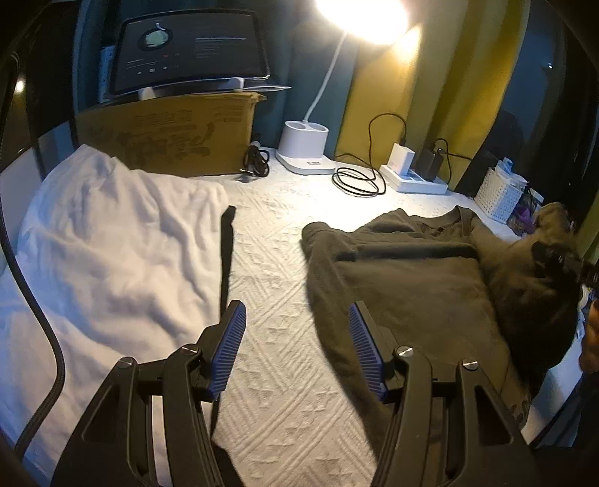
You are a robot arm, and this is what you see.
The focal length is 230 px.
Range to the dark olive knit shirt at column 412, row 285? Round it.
approx. 9 inches
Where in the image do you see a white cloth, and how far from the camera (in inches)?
column 105, row 255, 6 inches
